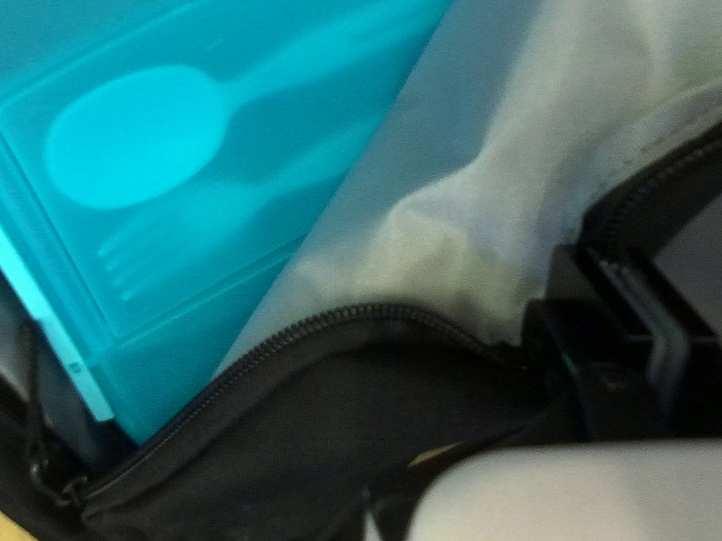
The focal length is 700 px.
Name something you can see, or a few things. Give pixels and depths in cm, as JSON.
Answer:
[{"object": "spoon", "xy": [135, 138], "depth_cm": 19.0}]

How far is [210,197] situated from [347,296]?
58mm

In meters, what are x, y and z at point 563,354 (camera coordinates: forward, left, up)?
(0.136, -0.039, -0.016)

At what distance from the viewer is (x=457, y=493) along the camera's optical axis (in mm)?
86

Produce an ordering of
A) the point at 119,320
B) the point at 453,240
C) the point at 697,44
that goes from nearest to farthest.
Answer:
the point at 697,44 < the point at 453,240 < the point at 119,320

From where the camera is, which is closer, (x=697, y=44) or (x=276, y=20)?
(x=697, y=44)

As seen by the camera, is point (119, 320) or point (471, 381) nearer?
point (471, 381)

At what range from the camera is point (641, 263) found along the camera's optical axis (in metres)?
0.150

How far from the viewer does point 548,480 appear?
0.087m

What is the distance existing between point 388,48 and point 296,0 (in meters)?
0.036

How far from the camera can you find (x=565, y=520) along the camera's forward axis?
0.262ft

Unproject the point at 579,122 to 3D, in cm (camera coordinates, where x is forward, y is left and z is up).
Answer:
(16.8, -5.1, 3.4)

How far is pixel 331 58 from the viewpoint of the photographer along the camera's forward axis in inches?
8.37

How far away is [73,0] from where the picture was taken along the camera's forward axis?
0.167m

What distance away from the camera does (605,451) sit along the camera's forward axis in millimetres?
93

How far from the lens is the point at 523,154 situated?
17.2 centimetres

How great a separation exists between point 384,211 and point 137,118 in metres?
0.072

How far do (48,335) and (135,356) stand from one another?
28 mm
